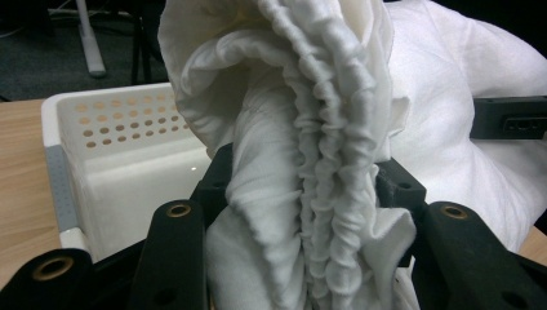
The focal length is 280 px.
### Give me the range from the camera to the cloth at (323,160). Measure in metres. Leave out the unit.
0.07

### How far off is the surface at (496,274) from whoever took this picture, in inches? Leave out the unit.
2

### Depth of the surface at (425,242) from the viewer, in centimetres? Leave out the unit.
7

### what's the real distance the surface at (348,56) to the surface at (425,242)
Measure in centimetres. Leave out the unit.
5

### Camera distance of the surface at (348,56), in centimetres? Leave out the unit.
6

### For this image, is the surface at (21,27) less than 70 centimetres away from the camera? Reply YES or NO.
NO

